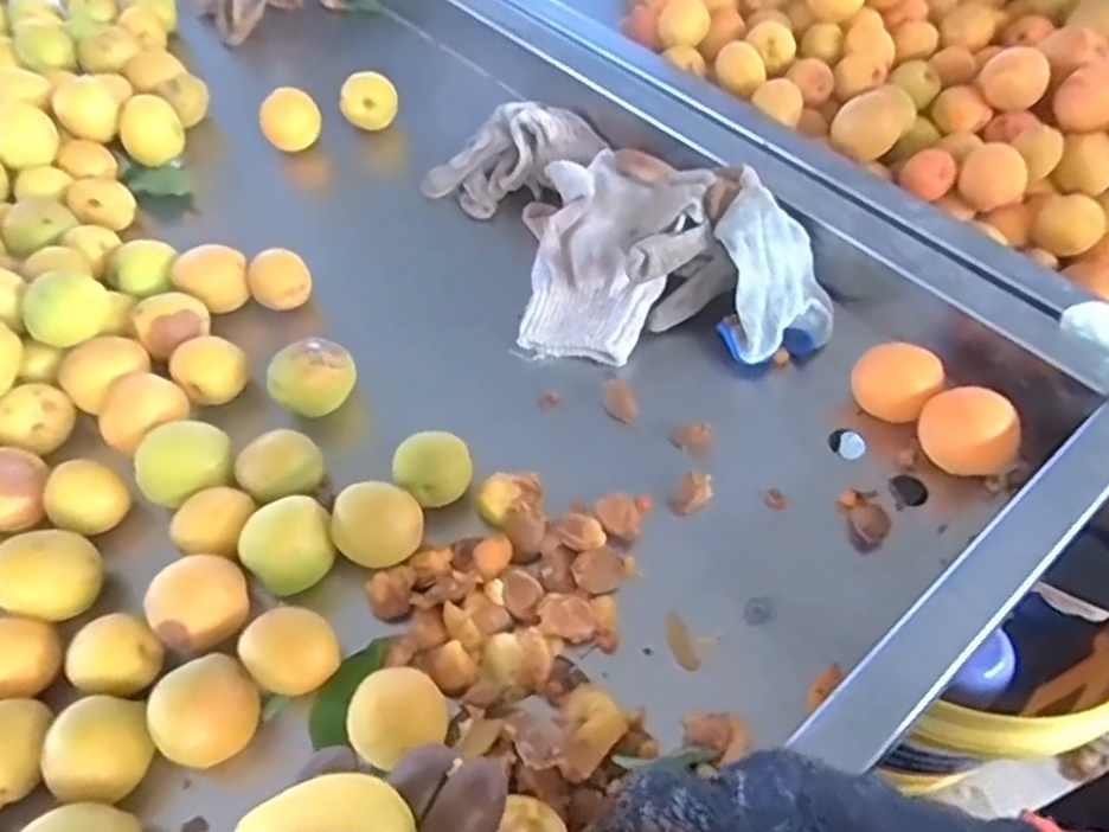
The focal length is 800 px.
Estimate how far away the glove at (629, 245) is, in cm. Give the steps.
Edge pixels: (611, 150), (611, 366)
True size ≈ 13.1 cm
Apparent size = 366 − 150 = 216 px
Distance = focal length × true size ÷ apparent size = 800 × 13.1 ÷ 216 = 48.5 cm
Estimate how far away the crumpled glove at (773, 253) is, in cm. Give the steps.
Edge pixels: (748, 166), (791, 353)
True size ≈ 11.3 cm
Apparent size = √((791 − 748)² + (353 − 166)²) = 192 px
Distance = focal length × true size ÷ apparent size = 800 × 11.3 ÷ 192 = 47.1 cm
